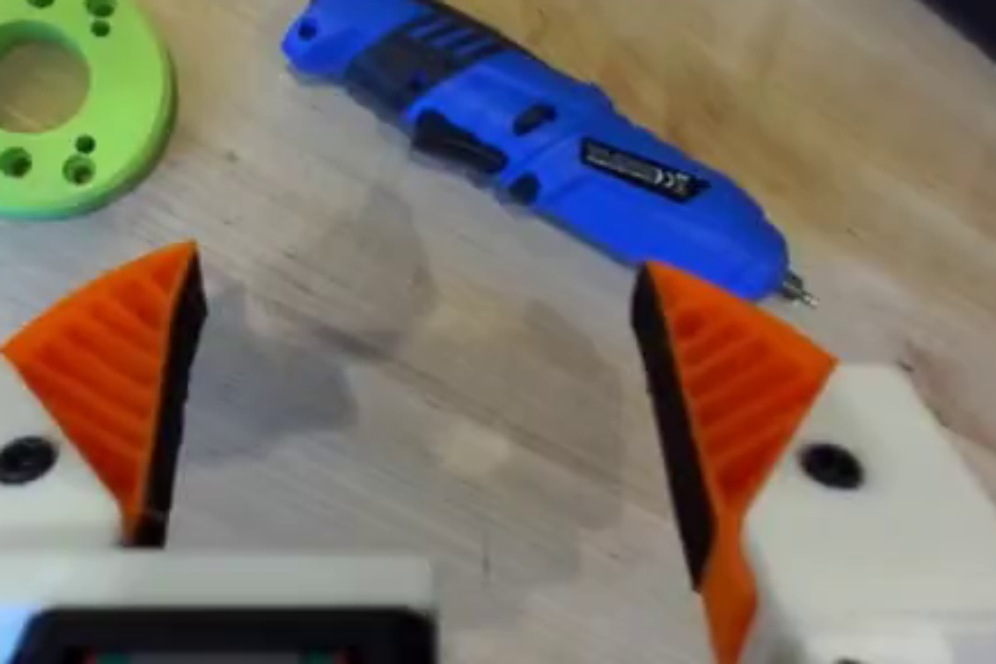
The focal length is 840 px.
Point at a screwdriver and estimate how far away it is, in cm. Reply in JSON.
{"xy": [495, 113], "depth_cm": 28.9}
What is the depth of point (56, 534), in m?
0.11
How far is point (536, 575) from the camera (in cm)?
31.5
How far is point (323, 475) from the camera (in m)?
0.30
